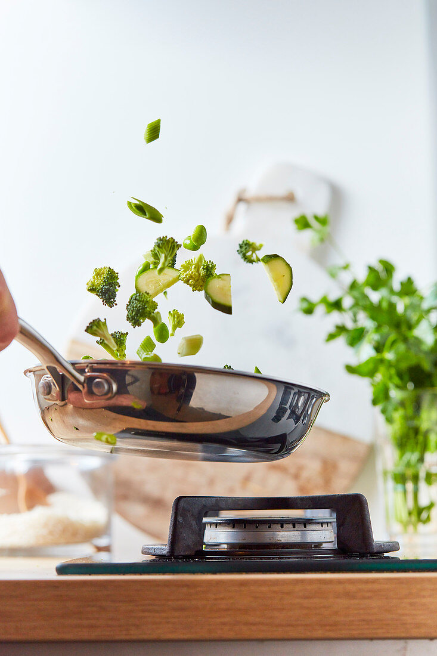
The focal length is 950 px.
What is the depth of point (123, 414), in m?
0.701
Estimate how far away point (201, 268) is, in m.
0.782
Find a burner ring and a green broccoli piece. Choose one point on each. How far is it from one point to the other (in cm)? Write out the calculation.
Burner ring: pixel (267, 532), depth ≈ 79.4 cm
Green broccoli piece: pixel (108, 339), depth ≈ 77.7 cm
Offset across the image ≈ 20.9 cm
Depth offset = 79.4 - 77.7 = 1.7 cm
Straight-line distance = √(offset across the image² + depth offset²) = √(20.9² + 1.7²) = 21.0 cm
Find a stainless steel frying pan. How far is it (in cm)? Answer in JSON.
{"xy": [168, 406], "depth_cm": 70.0}
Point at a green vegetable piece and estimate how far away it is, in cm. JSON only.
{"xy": [279, 275], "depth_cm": 78.6}
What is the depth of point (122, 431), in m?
0.716
